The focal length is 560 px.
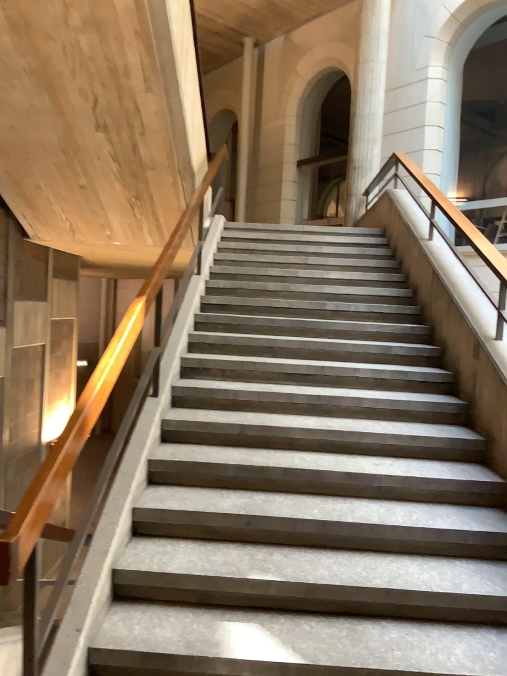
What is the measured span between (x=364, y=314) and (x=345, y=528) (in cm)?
240

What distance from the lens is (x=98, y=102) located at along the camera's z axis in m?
4.81

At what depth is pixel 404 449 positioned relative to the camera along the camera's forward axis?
3.39 m

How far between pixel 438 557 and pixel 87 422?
1801 mm

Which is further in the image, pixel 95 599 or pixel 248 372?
pixel 248 372

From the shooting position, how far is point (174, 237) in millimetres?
3906

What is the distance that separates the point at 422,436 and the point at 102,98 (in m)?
3.72

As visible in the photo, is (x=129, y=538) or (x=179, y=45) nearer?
(x=129, y=538)

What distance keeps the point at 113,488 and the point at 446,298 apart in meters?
2.88

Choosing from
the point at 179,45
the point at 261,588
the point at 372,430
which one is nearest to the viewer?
the point at 261,588

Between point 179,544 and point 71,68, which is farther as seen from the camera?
point 71,68

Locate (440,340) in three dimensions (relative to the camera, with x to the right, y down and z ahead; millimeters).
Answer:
(1449, 77, 4332)

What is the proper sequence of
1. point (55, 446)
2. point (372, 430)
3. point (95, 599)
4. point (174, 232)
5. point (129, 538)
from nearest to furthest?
point (55, 446), point (95, 599), point (129, 538), point (372, 430), point (174, 232)

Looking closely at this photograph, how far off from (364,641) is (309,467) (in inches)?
41.7

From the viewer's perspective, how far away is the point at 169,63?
434 centimetres

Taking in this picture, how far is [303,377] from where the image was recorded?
402 cm

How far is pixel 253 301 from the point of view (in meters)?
4.99

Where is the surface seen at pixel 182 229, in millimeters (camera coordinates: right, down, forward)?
(-492, -706, 3945)

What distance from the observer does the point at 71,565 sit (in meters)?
2.16

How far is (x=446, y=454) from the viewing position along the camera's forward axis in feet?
11.0

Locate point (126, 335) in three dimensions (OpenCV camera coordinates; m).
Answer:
(-0.58, 0.02, 2.58)

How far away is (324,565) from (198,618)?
612 mm

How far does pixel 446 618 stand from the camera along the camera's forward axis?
8.00 ft
